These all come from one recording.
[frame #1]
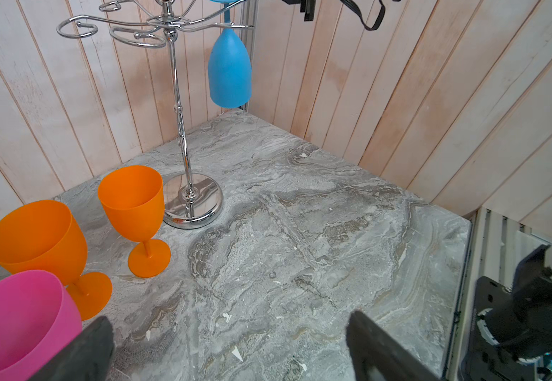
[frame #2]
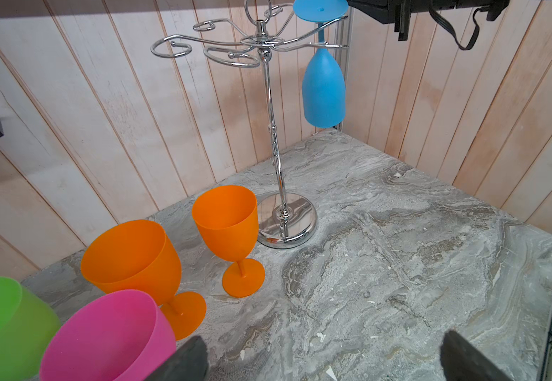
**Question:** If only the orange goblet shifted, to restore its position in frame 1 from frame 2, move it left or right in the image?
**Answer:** left

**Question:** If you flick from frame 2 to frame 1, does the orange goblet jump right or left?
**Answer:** left

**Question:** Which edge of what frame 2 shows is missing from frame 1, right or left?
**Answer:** left

